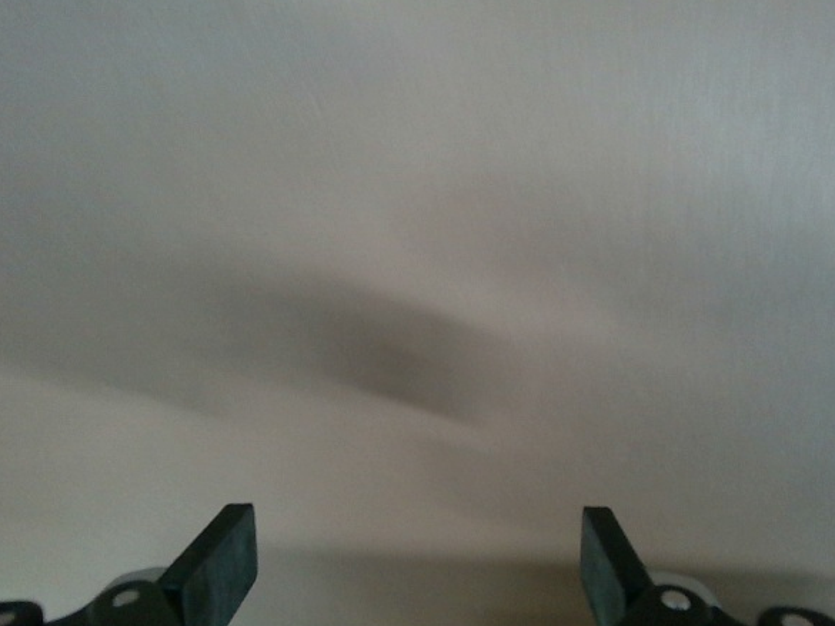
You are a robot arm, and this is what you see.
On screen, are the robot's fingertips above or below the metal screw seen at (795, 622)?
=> The robot's fingertips appear above the metal screw seen at (795, 622) in the photo.
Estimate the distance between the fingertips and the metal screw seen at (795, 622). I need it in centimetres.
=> It's 9.9 centimetres.
